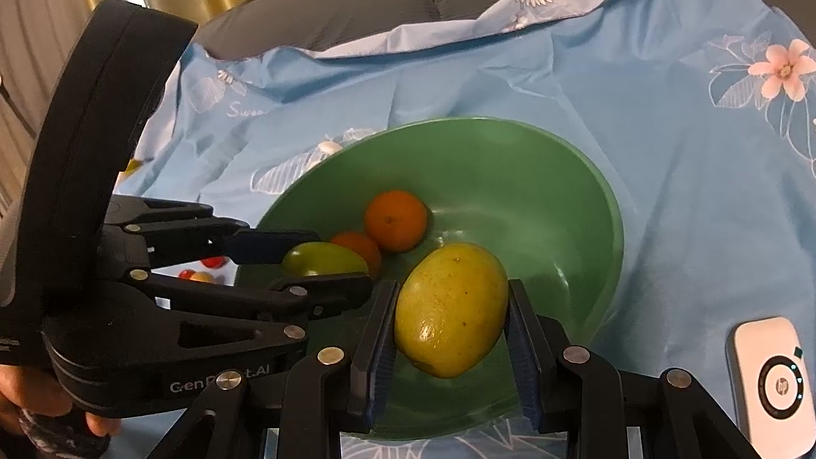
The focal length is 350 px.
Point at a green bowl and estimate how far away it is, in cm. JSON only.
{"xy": [506, 187], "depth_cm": 24.0}
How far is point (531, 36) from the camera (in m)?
0.497
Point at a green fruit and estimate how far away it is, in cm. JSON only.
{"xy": [307, 259], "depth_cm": 15.7}
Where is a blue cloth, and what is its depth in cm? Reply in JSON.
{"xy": [750, 213], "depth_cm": 22.2}
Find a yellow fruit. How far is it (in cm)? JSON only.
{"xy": [450, 313], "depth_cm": 9.2}
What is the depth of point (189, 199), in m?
0.332
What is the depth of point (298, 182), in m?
0.222
